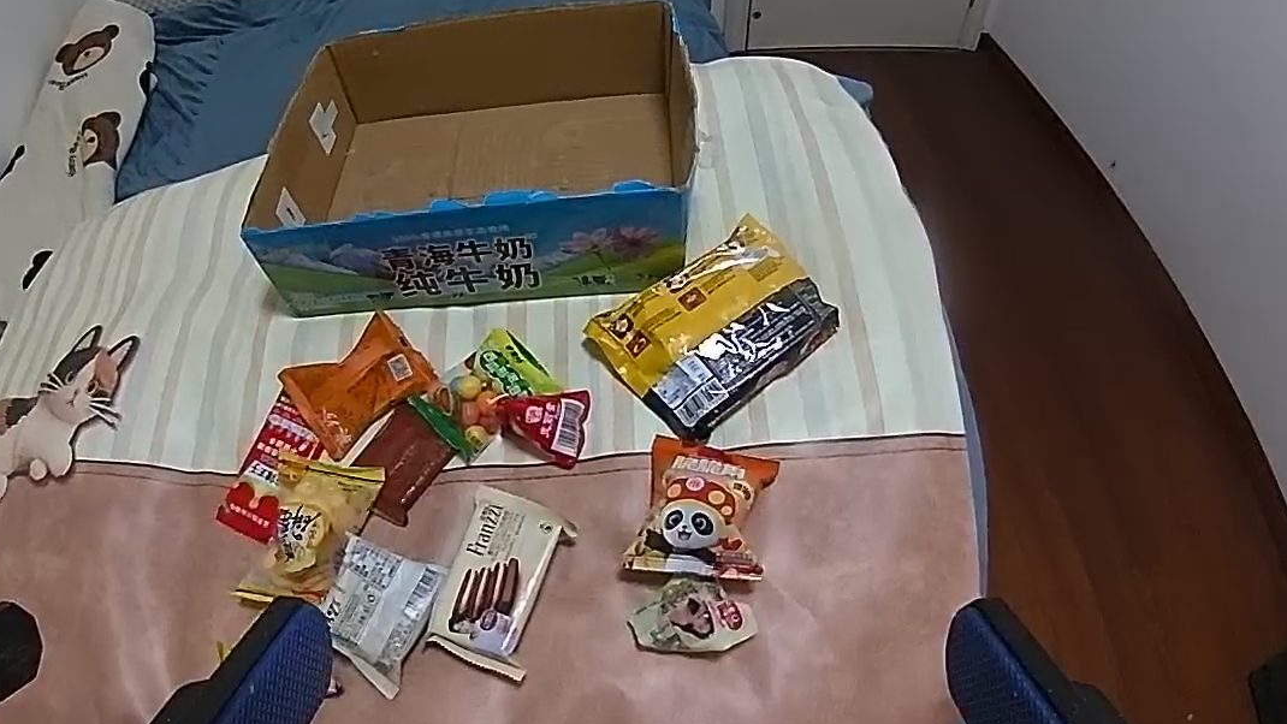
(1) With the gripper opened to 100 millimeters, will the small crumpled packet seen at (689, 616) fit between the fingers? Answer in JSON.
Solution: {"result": true}
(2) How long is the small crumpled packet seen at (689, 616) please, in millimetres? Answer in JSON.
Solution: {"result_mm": 80}
